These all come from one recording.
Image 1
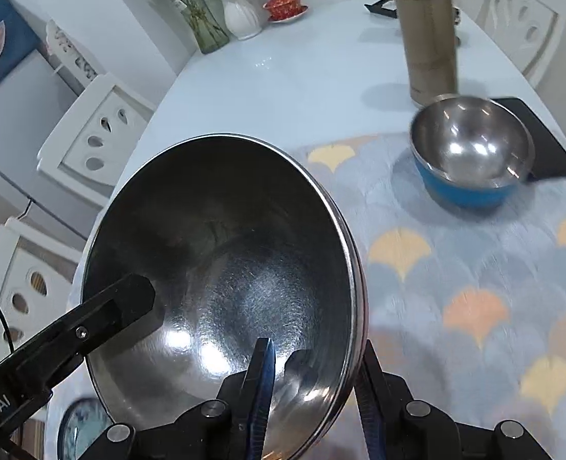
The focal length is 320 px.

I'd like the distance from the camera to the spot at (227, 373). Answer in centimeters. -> 13.7 centimetres
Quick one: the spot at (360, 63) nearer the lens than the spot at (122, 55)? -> yep
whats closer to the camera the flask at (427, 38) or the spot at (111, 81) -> the flask at (427, 38)
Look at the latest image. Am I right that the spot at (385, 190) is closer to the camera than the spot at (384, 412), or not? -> nope
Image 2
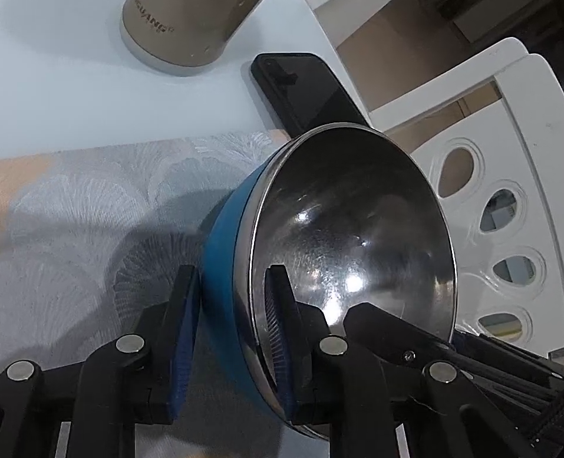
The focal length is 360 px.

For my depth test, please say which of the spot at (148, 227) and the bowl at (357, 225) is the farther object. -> the bowl at (357, 225)
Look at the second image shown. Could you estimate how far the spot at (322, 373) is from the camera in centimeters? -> 7.8 centimetres
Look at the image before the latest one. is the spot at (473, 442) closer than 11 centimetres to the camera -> yep
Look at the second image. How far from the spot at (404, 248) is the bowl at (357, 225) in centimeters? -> 2.7 centimetres
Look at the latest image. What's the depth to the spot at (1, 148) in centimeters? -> 12.1 centimetres
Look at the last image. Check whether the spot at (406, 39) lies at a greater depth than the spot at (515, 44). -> yep
